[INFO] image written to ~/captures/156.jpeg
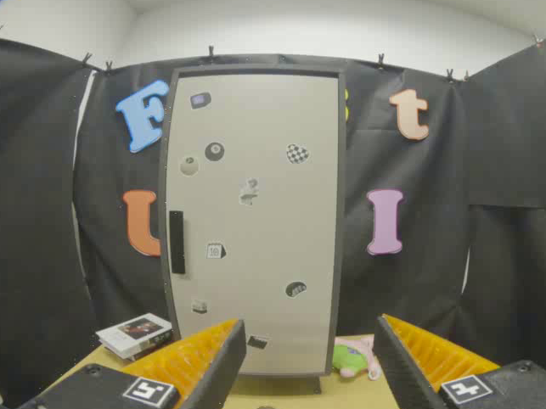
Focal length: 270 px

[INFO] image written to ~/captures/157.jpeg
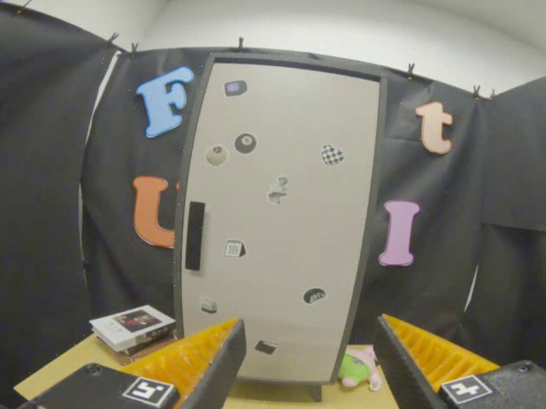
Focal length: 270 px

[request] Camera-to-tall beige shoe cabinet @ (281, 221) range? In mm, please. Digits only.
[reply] 548
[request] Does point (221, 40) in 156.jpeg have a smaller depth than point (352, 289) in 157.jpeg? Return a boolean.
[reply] False
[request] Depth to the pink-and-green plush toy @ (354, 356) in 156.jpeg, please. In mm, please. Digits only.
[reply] 701
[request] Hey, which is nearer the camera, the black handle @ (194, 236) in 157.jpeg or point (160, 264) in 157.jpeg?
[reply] black handle @ (194, 236) in 157.jpeg
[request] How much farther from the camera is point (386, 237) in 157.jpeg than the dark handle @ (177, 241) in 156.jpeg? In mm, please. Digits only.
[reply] 444
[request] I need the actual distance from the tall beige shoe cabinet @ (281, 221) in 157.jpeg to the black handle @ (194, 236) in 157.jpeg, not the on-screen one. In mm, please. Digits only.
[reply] 186
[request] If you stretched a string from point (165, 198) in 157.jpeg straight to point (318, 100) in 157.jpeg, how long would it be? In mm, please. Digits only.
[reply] 785
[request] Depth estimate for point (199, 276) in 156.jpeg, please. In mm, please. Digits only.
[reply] 587
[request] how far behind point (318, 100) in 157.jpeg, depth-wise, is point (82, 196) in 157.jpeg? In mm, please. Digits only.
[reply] 489
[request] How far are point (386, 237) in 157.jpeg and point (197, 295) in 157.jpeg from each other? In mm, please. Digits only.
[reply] 784
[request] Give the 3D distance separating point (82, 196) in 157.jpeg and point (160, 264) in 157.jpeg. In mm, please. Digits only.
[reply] 520
